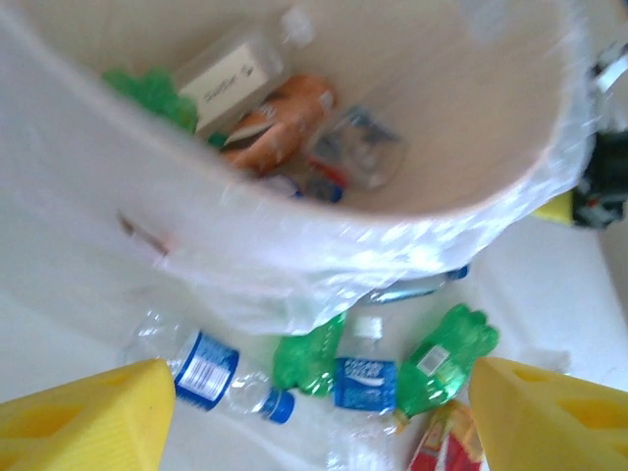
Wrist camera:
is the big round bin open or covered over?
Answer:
it's open at the top, with bottles and other stuff visible inside.
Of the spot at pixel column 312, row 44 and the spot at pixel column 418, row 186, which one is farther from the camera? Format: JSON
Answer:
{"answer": "spot at pixel column 312, row 44"}
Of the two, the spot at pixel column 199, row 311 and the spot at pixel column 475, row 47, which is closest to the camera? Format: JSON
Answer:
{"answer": "spot at pixel column 475, row 47"}
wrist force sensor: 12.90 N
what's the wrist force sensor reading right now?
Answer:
12.90 N
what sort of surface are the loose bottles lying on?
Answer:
a plain whitish surface
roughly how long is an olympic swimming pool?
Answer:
50 metres
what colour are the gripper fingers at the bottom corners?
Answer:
yellow
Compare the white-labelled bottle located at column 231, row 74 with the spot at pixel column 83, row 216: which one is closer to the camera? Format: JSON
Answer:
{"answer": "spot at pixel column 83, row 216"}
